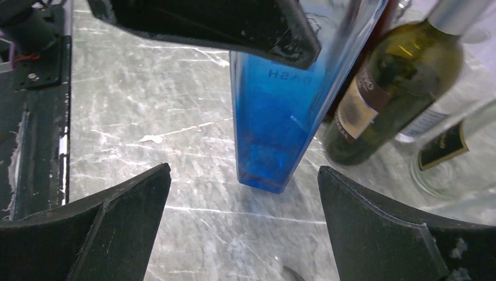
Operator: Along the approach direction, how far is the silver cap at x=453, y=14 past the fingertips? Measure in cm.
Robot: Roughly 9.2 cm.
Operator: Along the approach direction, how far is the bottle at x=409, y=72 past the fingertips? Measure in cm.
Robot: Roughly 9.6 cm.
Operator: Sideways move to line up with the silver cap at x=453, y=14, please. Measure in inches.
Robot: 5.6 in to the right.
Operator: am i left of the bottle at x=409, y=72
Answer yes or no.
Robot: Yes.
